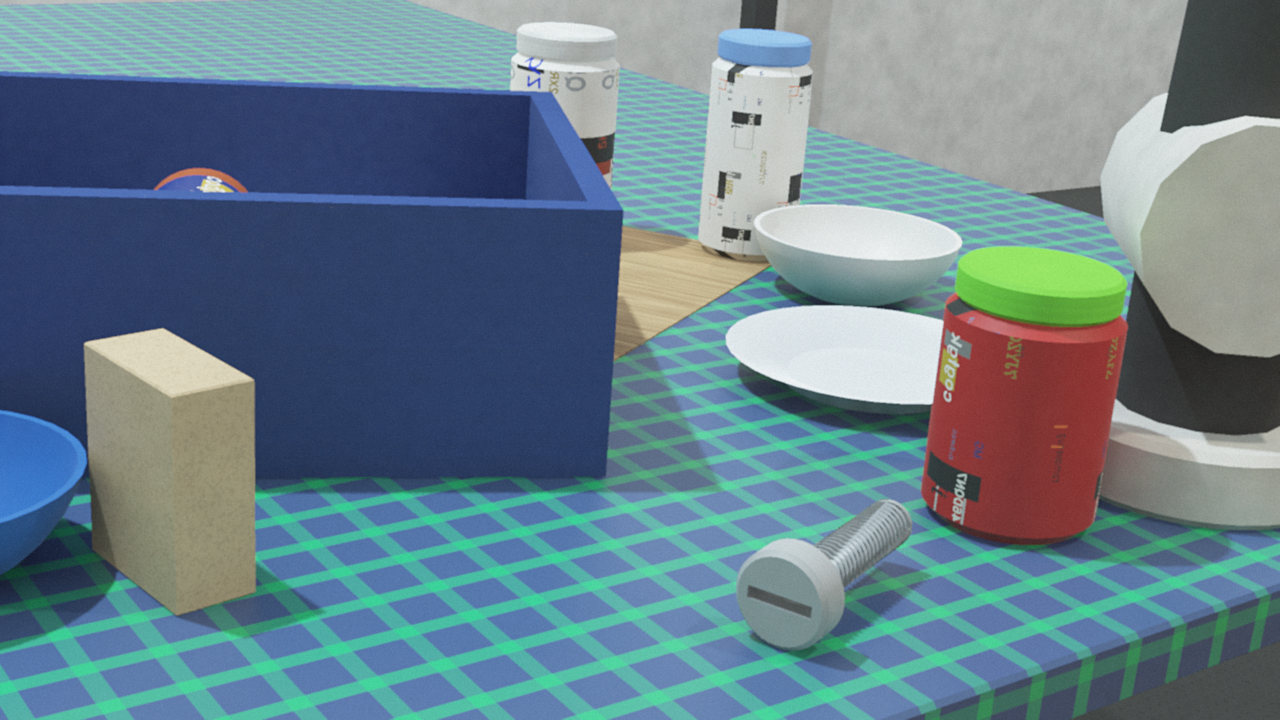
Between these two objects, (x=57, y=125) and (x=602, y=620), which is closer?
(x=602, y=620)

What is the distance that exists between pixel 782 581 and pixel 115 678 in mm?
228

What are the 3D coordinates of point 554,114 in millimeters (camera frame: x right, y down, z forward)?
(-45, -128, 887)

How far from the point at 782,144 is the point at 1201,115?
376 millimetres

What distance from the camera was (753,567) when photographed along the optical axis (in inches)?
23.87

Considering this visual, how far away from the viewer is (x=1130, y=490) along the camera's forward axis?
745 millimetres

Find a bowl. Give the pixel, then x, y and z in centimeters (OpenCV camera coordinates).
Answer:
(858, 240), at (13.9, -7.6, 108.4)

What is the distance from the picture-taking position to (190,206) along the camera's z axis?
67.6 centimetres

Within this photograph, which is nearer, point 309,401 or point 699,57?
point 309,401

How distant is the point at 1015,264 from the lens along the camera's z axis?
0.705 metres

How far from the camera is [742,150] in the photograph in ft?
3.489

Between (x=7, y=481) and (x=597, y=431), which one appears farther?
(x=597, y=431)

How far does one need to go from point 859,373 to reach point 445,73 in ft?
2.880

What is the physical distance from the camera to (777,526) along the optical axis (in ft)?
2.331

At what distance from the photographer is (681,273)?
3.458 feet

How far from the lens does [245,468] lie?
0.604 metres

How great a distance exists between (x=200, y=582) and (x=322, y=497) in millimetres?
107

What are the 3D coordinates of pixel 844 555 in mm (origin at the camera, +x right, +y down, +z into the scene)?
(76, 72, 630)
